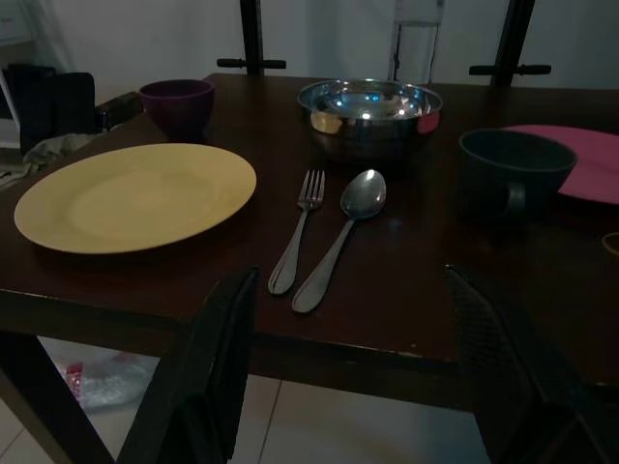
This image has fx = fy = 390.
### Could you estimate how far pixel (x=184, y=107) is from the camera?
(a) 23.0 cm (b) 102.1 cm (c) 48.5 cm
(c) 48.5 cm

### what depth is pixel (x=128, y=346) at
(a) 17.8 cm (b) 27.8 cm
(b) 27.8 cm

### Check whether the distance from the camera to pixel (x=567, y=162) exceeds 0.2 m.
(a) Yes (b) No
(a) Yes

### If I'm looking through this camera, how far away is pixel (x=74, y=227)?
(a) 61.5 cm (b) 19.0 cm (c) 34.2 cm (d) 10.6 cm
(c) 34.2 cm

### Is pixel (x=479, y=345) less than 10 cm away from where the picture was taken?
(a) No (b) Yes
(b) Yes

